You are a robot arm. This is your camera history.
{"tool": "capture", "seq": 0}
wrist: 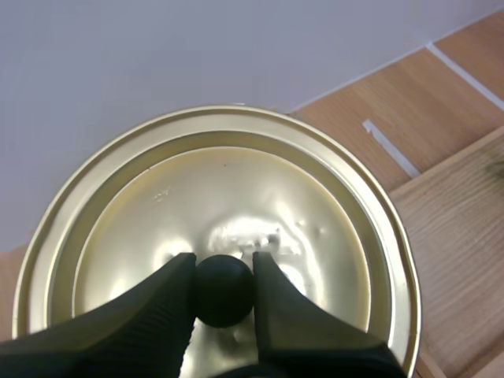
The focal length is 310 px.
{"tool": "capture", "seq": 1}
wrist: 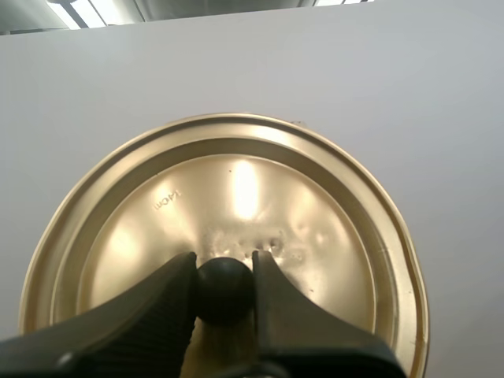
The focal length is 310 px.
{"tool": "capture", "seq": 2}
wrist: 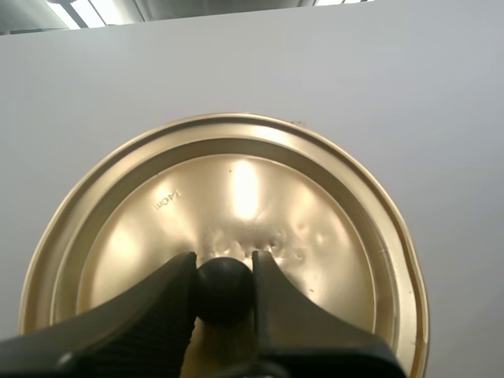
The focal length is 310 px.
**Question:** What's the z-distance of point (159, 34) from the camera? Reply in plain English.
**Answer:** The camera sees point (159, 34) at a depth of 426 millimetres.

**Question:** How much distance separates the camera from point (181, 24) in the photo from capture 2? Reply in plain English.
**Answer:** Along the camera's viewing axis, point (181, 24) in the photo from capture 2 is 431 millimetres out.

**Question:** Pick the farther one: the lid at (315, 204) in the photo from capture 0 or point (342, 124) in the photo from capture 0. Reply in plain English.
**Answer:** Looking at the lid at (315, 204) in the photo from capture 0 and point (342, 124) in the photo from capture 0, the one further back is point (342, 124) in the photo from capture 0.

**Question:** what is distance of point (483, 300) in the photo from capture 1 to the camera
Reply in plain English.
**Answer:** Point (483, 300) in the photo from capture 1 appears at a camera distance of 421 millimetres.

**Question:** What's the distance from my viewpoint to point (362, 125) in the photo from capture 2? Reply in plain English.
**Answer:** Point (362, 125) in the photo from capture 2 has a depth from the camera of 423 millimetres.

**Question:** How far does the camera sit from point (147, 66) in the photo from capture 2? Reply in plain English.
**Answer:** Point (147, 66) in the photo from capture 2 sits 419 millimetres from the camera.

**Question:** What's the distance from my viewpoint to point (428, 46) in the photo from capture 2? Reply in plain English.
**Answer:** The estimated depth of point (428, 46) in the photo from capture 2 from the camera is 451 millimetres.

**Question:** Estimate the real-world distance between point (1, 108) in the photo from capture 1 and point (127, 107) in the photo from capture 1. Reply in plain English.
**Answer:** From point (1, 108) in the photo from capture 1 to point (127, 107) in the photo from capture 1 it is 160 millimetres.

